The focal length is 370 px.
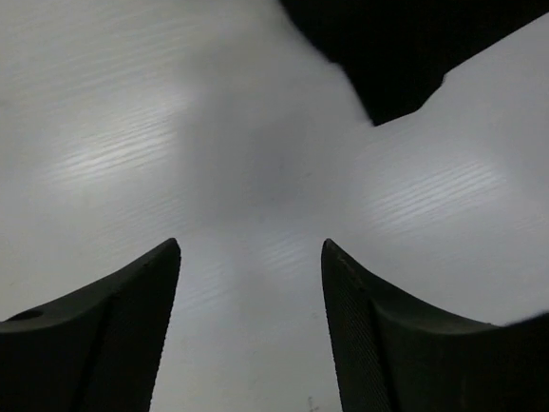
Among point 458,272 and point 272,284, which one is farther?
point 458,272

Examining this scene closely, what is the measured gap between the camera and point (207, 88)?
0.26 m

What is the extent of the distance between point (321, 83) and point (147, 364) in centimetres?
22.6

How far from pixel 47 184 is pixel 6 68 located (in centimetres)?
7.9

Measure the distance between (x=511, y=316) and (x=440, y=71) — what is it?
24.2 centimetres

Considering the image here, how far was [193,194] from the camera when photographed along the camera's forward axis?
0.28 meters

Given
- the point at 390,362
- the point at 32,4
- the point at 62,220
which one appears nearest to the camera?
the point at 390,362

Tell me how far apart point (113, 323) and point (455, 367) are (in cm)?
6.9

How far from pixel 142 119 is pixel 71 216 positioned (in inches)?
3.52

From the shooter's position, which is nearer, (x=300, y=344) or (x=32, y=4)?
(x=32, y=4)

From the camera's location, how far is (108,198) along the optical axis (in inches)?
10.61

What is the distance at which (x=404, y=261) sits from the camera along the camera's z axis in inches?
12.75

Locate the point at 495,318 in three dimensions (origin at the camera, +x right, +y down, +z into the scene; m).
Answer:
(0.209, 0.106, 0.357)

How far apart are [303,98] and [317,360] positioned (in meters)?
0.23

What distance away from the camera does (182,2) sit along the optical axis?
9.63 inches

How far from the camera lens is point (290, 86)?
270 mm

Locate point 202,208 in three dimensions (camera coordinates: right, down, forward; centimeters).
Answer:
(-5.5, 0.2, 28.3)

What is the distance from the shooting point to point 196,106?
26.3cm

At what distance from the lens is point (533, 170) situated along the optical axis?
1.052 feet

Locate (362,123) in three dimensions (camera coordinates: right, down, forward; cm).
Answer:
(6.7, -6.3, 28.6)

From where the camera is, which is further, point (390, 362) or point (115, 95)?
point (115, 95)

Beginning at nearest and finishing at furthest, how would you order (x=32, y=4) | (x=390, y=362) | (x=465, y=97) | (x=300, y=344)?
(x=390, y=362) → (x=32, y=4) → (x=465, y=97) → (x=300, y=344)

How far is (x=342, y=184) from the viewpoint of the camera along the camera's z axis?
29.6cm
